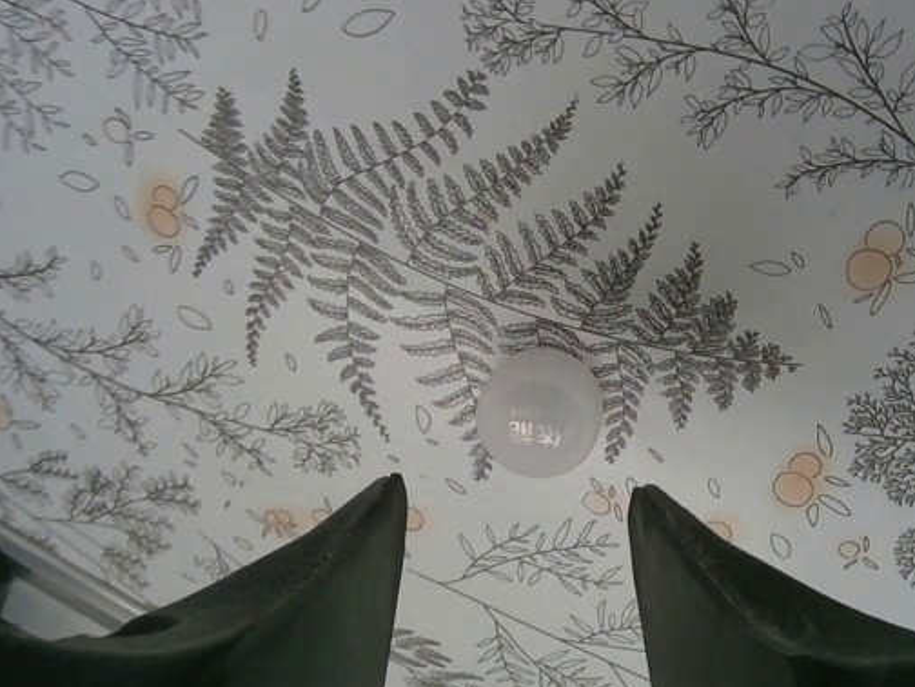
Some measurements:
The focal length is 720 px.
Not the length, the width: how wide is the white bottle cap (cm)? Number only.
3
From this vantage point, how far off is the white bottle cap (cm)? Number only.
19
